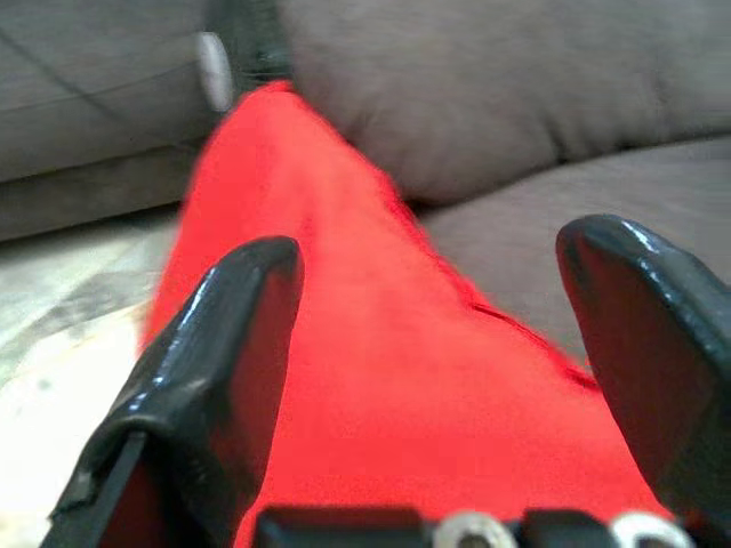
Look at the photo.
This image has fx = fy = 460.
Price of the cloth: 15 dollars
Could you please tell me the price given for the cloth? The cloth's price is 15 dollars.
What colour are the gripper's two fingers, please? Black
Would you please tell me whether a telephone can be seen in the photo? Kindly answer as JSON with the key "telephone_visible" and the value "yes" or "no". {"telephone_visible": "no"}
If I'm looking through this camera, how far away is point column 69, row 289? ~91.6 cm
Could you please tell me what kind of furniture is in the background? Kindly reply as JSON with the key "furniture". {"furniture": "sofa"}
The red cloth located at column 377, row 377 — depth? ~19.2 cm
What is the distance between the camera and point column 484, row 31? ~32.1 cm
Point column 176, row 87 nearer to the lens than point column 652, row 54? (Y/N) N
